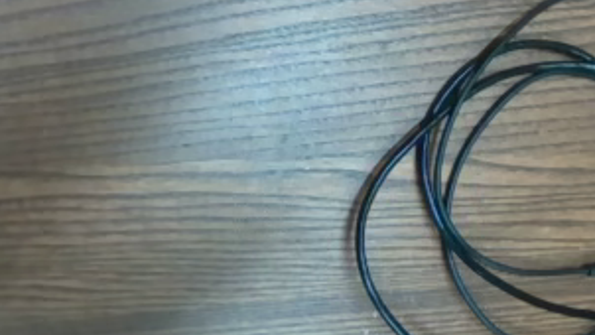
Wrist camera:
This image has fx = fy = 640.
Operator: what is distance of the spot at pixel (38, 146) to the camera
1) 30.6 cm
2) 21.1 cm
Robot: 1
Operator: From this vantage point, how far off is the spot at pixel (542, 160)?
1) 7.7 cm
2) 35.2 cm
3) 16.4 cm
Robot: 2
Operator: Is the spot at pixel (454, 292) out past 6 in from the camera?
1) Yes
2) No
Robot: 1
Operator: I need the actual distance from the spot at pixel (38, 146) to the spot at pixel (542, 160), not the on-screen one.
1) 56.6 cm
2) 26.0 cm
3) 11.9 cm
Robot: 2
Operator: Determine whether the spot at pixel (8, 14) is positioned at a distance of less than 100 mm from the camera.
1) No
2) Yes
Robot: 1
